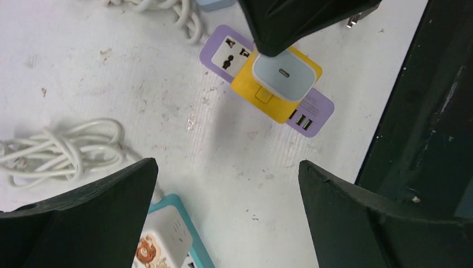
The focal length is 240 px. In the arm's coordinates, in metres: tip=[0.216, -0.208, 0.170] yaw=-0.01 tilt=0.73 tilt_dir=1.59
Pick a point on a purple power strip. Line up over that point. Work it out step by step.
Purple power strip: pixel (315, 108)
Where the gripper would land: (236, 131)
Gap right in the picture ≈ 0.091 m
Gap up in the picture ≈ 0.030 m
Picture right, in the arm's axes = (cos(yaw), sin(yaw)) = (cos(-0.01), sin(-0.01)) = (1.000, -0.010)
Picture up, in the arm's axes = (-sin(yaw), cos(yaw)) = (0.010, 1.000)
Move = gap right × picture right + gap up × picture up = 0.091 × (1.000, -0.010) + 0.030 × (0.010, 1.000) = (0.091, 0.029) m
Goal = tip + move = (0.216, -0.208) + (0.091, 0.029) = (0.307, -0.179) m
Length of the move = √(0.091² + 0.029²) = 0.096 m
Lined up already (within 0.02 m)? 0.096 ≥ 0.02, so no
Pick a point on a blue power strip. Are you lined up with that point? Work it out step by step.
Blue power strip: pixel (171, 200)
Where the gripper would land: (236, 131)
Gap right in the picture ≈ -0.081 m
Gap up in the picture ≈ -0.088 m
Picture right, in the arm's axes = (cos(yaw), sin(yaw)) = (cos(-0.01), sin(-0.01)) = (1.000, -0.010)
Picture up, in the arm's axes = (-sin(yaw), cos(yaw)) = (0.010, 1.000)
Move = gap right × picture right + gap up × picture up = -0.081 × (1.000, -0.010) + (-0.088) × (0.010, 1.000) = (-0.082, -0.087) m
Goal = tip + move = (0.216, -0.208) + (-0.082, -0.087) = (0.134, -0.295) m
Length of the move = √((-0.082)² + (-0.087)²) = 0.120 m
Lined up (within 0.02 m)? 0.120 ≥ 0.02, so no
